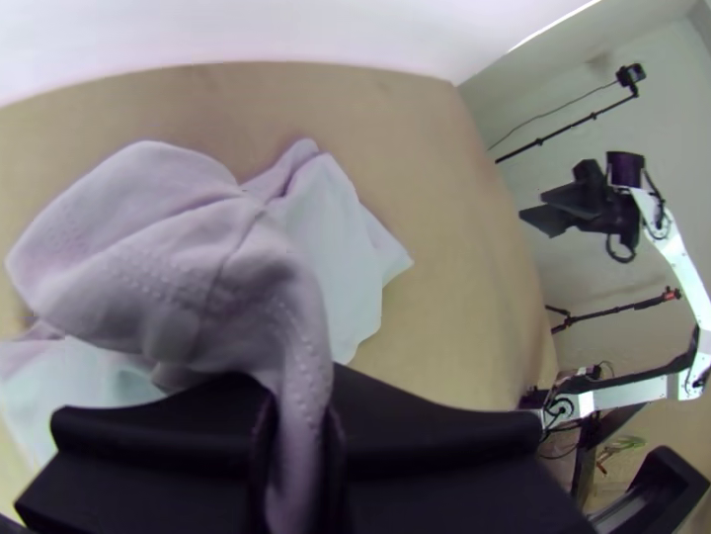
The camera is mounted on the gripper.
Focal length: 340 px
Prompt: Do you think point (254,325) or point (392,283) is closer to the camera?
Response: point (254,325)

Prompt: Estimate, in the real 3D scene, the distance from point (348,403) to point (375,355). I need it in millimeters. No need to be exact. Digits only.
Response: 306

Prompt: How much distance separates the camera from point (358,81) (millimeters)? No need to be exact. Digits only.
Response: 461

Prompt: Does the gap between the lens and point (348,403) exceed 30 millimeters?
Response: Yes

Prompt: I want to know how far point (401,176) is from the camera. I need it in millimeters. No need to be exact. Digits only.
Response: 461

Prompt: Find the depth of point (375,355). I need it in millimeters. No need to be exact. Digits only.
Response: 358

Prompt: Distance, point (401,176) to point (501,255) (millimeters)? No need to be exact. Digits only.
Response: 288

